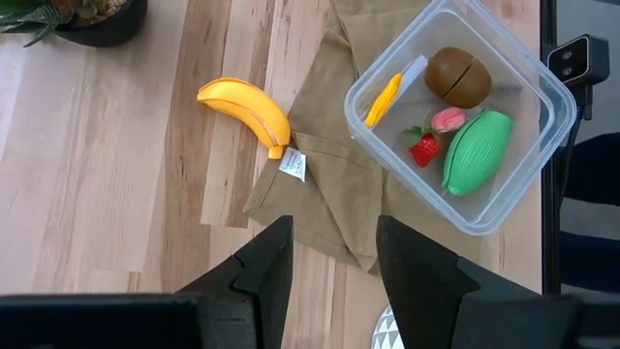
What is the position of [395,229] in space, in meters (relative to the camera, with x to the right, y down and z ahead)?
(0.025, 0.015, 0.092)

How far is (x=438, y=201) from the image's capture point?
26.2 cm

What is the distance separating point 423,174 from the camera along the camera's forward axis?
1.070ft

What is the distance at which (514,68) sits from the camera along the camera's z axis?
1.000 feet

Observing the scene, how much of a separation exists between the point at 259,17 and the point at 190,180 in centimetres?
18.4

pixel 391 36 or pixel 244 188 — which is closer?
pixel 244 188

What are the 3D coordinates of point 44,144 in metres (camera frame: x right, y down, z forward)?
(-0.246, -0.030, 0.285)

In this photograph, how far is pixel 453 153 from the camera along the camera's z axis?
12.03 inches

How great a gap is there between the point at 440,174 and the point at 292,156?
0.156 metres

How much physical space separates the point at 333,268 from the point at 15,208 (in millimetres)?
291

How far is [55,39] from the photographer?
29.8 centimetres

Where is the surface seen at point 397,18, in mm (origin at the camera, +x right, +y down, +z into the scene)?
(95, -175, 344)

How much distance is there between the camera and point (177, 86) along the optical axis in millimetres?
308

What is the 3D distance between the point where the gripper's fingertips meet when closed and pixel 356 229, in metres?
0.201

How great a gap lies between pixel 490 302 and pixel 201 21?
354 mm

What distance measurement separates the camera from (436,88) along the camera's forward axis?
0.316m

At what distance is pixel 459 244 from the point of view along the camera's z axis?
0.327 metres

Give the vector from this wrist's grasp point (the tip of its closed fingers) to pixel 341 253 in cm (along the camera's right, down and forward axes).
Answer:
(1.9, 5.6, 20.1)

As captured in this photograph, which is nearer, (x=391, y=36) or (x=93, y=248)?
(x=93, y=248)

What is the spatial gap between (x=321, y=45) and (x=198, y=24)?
12.8 centimetres

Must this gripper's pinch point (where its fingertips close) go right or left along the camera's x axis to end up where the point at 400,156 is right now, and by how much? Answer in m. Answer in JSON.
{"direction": "right", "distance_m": 0.082}

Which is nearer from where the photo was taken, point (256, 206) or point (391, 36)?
point (256, 206)

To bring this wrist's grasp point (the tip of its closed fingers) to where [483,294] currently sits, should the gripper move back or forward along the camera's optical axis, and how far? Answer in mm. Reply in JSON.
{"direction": "back", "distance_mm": 52}

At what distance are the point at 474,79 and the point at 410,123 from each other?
0.233 feet

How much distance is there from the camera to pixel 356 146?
1.048 feet
